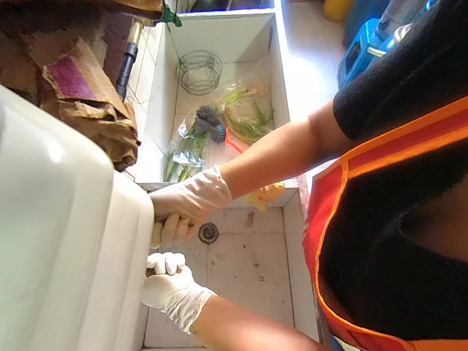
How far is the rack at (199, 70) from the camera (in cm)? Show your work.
Edges: (175, 72), (222, 72)
True size ≈ 20.4 cm
Apparent size = 222 - 175 = 47 px
Focal length ≈ 200 px
Distance = focal length · true size / apparent size = 200 · 20.4 / 47 = 86.8 cm
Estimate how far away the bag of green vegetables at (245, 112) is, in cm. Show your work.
Edges: (250, 81), (250, 144)
True size ≈ 25.8 cm
Apparent size = 144 - 81 = 63 px
Distance = focal length · true size / apparent size = 200 · 25.8 / 63 = 81.9 cm
